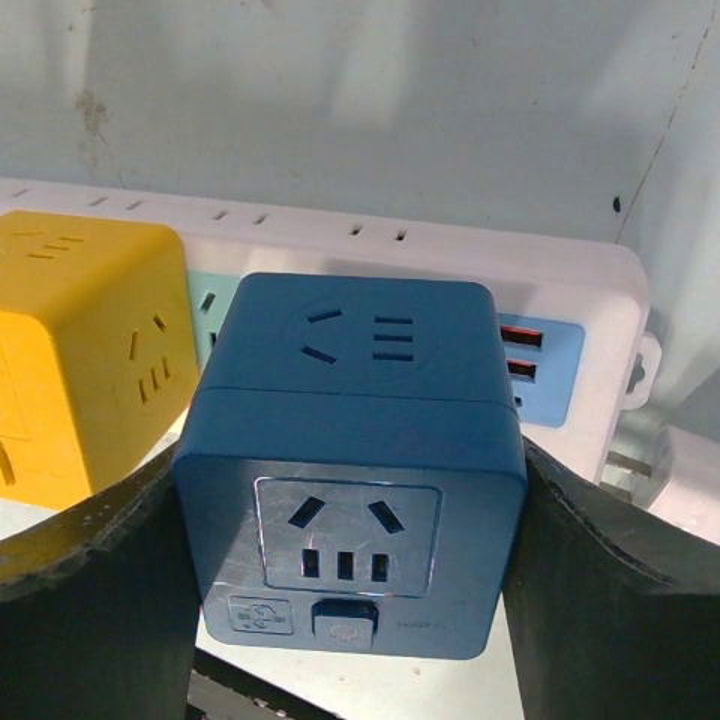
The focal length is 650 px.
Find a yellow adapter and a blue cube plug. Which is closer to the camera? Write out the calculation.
Yellow adapter: at (23, 326), depth ≈ 13.6 cm
Blue cube plug: at (350, 465), depth ≈ 9.9 cm
Depths: 9.9 < 13.6
Answer: blue cube plug
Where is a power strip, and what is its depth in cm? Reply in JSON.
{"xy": [566, 285], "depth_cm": 16.1}
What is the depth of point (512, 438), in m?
0.10
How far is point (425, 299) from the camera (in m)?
0.14
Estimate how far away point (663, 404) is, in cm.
20.4
